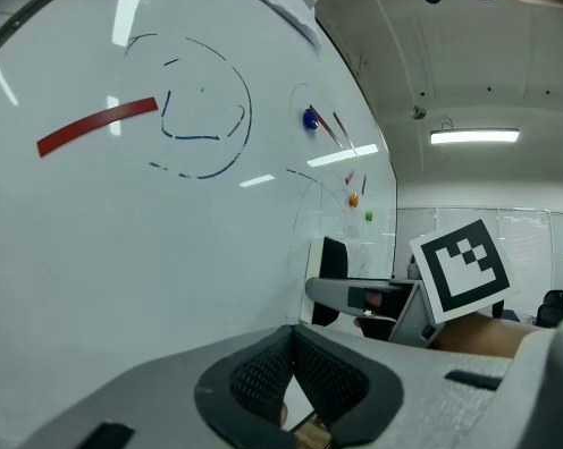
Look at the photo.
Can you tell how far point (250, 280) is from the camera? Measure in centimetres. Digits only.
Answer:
14.9
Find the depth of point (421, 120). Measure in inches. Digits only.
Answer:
67.6
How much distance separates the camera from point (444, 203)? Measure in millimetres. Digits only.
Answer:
2317
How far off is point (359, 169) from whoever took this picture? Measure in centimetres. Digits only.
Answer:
37.1
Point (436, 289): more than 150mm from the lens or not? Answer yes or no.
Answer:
No
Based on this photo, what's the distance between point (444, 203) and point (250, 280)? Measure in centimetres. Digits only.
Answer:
363.3
